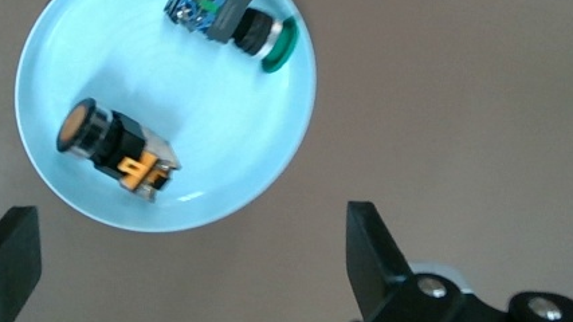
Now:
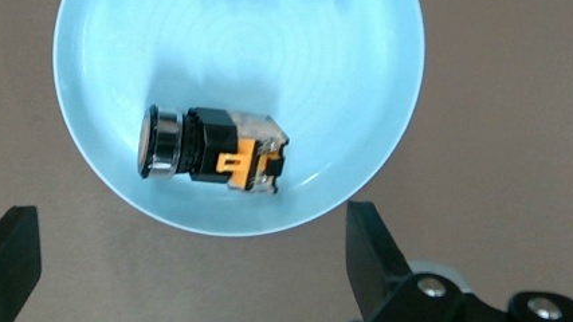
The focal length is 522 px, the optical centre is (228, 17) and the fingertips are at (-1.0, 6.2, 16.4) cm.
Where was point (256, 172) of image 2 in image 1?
[145, 181]
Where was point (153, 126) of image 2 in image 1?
[89, 117]
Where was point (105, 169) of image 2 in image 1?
[27, 130]
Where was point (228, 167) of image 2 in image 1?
[128, 169]
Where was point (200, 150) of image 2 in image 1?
[113, 149]
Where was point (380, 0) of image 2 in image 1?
[286, 92]
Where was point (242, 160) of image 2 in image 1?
[140, 168]
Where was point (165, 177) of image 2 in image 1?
[74, 158]
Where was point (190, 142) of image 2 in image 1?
[109, 140]
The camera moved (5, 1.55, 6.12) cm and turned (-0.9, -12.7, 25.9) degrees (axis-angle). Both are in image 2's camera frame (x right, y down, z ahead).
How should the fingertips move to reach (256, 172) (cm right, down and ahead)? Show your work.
Same point in image 1: (145, 181)
Lens distortion: small
Without the rotation = (145, 181) rotated by (0.9, 12.7, -25.9) degrees = (336, 167)
Parallax in x = 336 - 256 = 80 px
Pixels from centre = 336 - 228 = 108 px
Depth = (focal length * move right - pixels from centre * move ahead) / parallax = (522 * 5 - 108 * 6.12) / 80 = (2610 - 660.96) / 80 = 1949.04 / 80 = 24.4 cm
Right of the camera = (x - centre x) * depth / focal length = (256 - 228) * 24.4 / 522 = 1.3 cm
Down from the camera = (y - centre y) * depth / focal length = (172 - 17) * 24.4 / 522 = 7.2 cm
Offset = (right, down, depth) - fingertips = (1.3, 7.2, 24.4) - (-1.0, 6.2, 16.4) = (2.3, 1.0, 8.0) cm
Would the fingertips close on that exact spot? no
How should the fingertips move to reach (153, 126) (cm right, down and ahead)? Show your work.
Same point in image 1: (89, 117)
Lens distortion: small
Without the rotation = (89, 117) rotated by (0.9, 12.7, -25.9) degrees = (258, 130)
Parallax in x = 258 - 153 = 105 px
Pixels from centre = 258 - 228 = 30 px
Depth = (focal length * move right - pixels from centre * move ahead) / parallax = (522 * 5 - 30 * 6.12) / 105 = (2610 - 183.6) / 105 = 2426.4 / 105 = 23.1 cm
Right of the camera = (x - centre x) * depth / focal length = (153 - 228) * 23.1 / 522 = -3.3 cm
Down from the camera = (y - centre y) * depth / focal length = (126 - 17) * 23.1 / 522 = 4.8 cm
Offset = (right, down, depth) - fingertips = (-3.3, 4.8, 23.1) - (-1.0, 6.2, 16.4) = (-2.3, -1.4, 6.7) cm
Would the fingertips close on that exact spot? no
